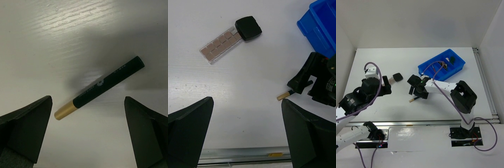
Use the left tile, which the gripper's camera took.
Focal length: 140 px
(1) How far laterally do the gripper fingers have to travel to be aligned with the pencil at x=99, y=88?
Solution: Right: 1.2 centimeters.
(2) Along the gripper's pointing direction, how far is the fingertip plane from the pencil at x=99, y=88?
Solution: 1.2 centimeters.
